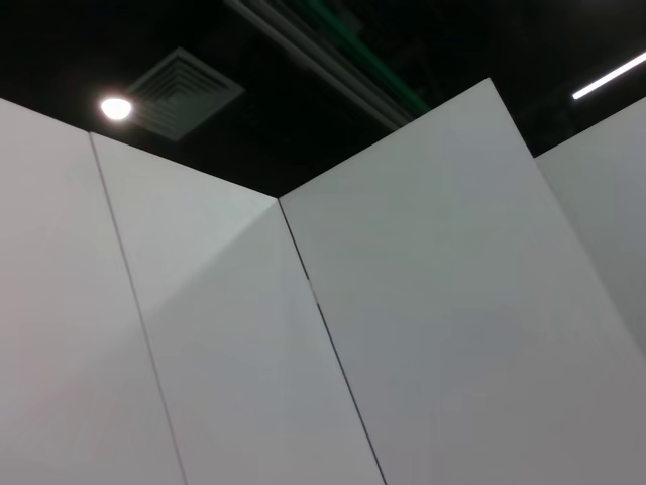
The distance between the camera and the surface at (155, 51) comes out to 2.899 m.
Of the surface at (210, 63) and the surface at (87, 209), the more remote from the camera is the surface at (210, 63).
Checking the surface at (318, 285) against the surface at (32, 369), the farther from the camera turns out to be the surface at (318, 285).
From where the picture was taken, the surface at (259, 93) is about 3.333 m away.
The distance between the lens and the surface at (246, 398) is 0.704 m.
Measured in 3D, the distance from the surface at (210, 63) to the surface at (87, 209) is 2.605 m.
